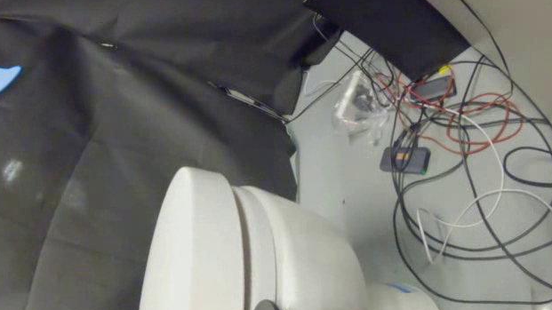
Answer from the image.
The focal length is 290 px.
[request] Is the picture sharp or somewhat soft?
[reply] The picture is somewhat soft, with fine details looking blurred.
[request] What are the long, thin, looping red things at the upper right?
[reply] They look like red cables or wires.
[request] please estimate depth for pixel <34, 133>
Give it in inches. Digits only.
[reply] 23.2
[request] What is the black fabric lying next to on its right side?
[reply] The black fabric is next to a pale grey floor with cables on it.
